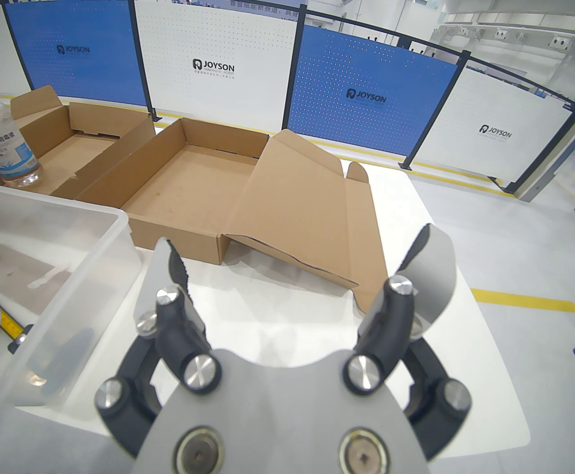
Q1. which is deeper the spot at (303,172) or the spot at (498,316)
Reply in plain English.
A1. Depth comparison of the spot at (303,172) and the spot at (498,316): the farther is the spot at (498,316).

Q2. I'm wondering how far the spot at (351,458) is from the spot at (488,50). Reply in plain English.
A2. Going straight from the spot at (488,50) to the spot at (351,458) covers 4.06 m.

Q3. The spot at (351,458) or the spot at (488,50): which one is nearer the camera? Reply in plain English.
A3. Of the spot at (351,458) and the spot at (488,50), the lower depth value goes to the spot at (351,458).

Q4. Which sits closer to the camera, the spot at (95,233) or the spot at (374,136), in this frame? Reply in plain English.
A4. Comparing how far the spot at (95,233) and the spot at (374,136) are from the camera, the nearer is the spot at (95,233).

